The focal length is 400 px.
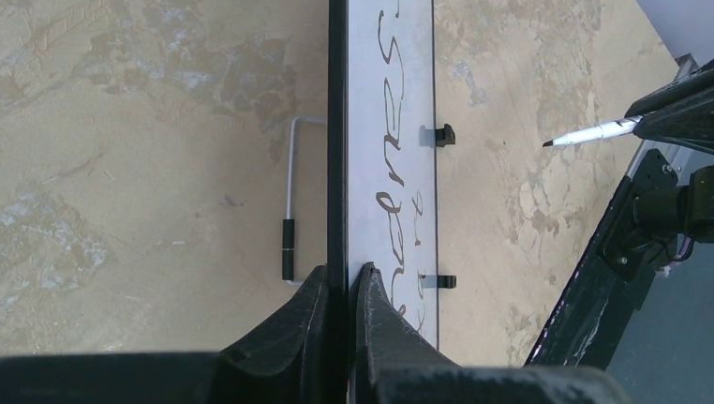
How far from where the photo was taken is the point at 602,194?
1.763 feet

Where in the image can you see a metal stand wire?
(289,197)

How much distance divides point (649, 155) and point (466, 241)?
1.159 ft

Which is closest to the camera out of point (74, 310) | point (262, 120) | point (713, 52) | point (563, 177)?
point (74, 310)

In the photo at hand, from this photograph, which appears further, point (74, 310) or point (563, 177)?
point (563, 177)

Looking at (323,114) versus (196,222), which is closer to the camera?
(196,222)

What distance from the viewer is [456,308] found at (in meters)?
0.431

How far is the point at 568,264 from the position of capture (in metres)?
0.501

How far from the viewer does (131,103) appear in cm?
32.8

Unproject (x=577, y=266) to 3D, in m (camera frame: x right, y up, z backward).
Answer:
(0.286, -0.084, -0.509)

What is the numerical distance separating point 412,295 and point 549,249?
33.6 cm

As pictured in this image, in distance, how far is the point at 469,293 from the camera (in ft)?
1.443

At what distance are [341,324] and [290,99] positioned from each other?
0.981 ft

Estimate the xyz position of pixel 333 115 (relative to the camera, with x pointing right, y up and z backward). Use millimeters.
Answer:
(-7, 27, -127)

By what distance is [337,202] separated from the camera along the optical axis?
0.406 ft

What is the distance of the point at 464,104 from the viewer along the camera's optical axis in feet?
1.504

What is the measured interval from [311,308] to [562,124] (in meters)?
0.519

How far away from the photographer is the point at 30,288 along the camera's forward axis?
29.2 centimetres
